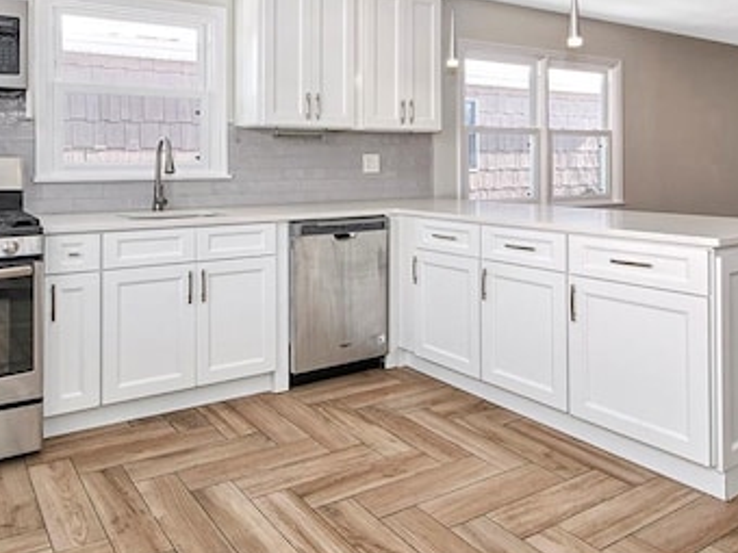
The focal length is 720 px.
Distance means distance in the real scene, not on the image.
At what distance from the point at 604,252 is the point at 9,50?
98.5 inches

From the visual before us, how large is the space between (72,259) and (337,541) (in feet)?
4.94

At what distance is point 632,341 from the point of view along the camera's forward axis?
8.91 ft

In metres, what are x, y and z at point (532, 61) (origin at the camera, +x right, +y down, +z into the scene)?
(1.20, -1.59, 5.30)

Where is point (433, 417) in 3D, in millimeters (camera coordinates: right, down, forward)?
(269, 602, 3224)

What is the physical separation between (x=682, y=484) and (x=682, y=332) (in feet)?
1.76

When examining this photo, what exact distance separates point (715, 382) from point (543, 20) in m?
3.60

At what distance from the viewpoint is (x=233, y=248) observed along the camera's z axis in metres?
3.26

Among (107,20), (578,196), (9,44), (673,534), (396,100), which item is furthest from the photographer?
(578,196)

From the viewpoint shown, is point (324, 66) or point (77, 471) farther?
point (324, 66)

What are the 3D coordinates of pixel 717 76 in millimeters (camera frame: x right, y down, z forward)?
(3232, -1880, 6843)

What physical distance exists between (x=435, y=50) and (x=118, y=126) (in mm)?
1918

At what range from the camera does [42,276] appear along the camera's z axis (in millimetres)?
2649

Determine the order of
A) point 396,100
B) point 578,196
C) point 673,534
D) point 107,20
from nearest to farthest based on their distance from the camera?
1. point 673,534
2. point 107,20
3. point 396,100
4. point 578,196

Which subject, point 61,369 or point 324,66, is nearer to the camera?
point 61,369

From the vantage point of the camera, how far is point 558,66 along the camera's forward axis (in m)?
5.47

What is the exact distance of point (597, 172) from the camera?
5904 mm

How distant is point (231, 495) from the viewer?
2.47 meters

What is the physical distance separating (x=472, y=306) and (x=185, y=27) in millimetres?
2050

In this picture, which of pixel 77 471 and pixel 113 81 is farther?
pixel 113 81

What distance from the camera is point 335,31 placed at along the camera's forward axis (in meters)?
3.79

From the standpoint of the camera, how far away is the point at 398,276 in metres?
3.82

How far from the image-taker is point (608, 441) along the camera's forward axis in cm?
290
